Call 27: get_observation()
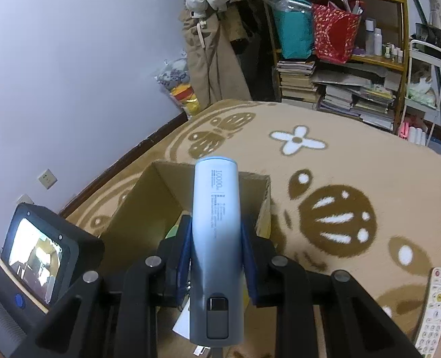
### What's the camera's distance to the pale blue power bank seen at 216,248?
99 mm

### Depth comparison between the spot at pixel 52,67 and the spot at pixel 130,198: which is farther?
the spot at pixel 52,67

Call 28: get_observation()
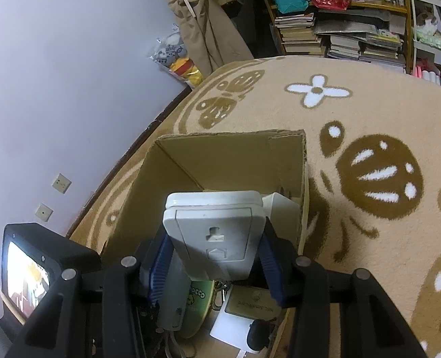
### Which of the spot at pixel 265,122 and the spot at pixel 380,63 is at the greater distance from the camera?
the spot at pixel 380,63

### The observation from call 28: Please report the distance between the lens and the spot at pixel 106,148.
1023 mm

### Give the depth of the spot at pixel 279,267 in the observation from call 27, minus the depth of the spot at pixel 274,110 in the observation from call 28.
-238 mm

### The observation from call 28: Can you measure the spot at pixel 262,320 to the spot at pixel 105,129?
1127 mm

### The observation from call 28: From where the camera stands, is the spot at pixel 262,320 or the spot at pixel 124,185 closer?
the spot at pixel 262,320

